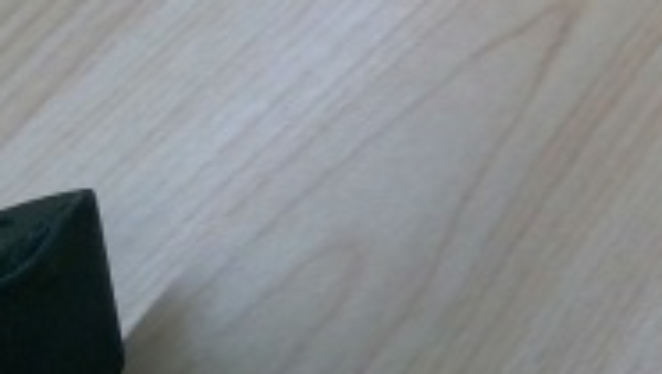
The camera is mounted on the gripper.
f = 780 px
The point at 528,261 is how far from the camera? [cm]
9.9 cm
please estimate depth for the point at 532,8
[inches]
4.6 in
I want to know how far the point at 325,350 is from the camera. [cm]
9.7 cm
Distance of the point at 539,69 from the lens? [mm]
111 mm
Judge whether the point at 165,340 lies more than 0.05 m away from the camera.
yes
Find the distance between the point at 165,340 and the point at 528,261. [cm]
4.8 cm
